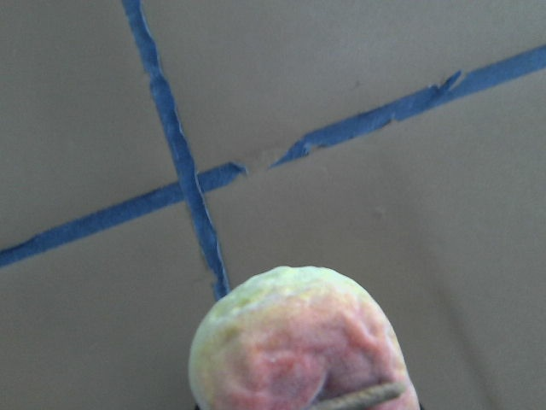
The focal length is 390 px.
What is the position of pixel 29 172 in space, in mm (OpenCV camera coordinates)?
(-128, -16, 207)

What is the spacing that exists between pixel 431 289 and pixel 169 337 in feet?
0.409

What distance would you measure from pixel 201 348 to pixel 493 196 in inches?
5.56

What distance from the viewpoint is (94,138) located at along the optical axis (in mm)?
203

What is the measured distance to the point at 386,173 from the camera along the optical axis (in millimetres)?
184

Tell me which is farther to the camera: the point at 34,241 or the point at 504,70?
the point at 34,241

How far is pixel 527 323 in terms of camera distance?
0.563 feet

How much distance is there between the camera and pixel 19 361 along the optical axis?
199 millimetres

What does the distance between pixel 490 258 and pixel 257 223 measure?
0.106m

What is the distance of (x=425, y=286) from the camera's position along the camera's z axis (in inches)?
7.01

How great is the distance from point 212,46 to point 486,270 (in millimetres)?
168

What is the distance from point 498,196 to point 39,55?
0.242 meters

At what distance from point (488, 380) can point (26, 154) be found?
249mm

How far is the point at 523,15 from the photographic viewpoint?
18.1 cm

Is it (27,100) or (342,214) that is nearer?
(342,214)

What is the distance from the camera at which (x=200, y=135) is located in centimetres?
19.6

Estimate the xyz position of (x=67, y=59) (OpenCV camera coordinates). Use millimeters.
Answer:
(-109, -77, 209)

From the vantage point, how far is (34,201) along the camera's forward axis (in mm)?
205

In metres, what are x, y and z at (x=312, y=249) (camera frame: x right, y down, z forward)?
(0.018, 0.022, 0.185)

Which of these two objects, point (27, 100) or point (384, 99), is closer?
point (384, 99)

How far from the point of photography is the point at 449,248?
0.178 metres
